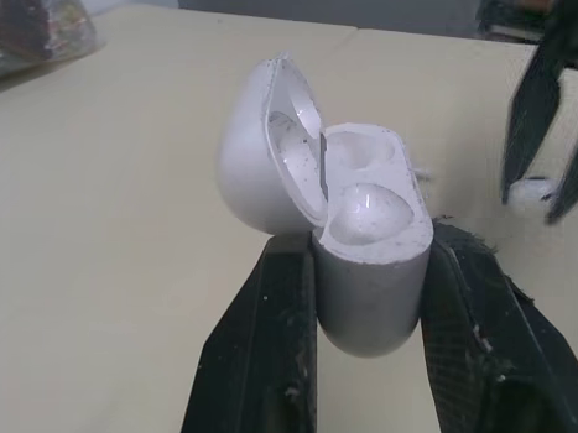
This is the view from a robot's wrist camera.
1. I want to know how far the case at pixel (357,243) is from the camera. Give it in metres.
0.079 metres.
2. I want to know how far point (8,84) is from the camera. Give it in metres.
0.489 metres.
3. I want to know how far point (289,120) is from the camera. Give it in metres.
0.091 metres.
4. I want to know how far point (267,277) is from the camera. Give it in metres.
0.072 metres.
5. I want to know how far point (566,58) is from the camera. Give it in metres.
0.162 metres.
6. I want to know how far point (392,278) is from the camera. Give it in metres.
0.076 metres.
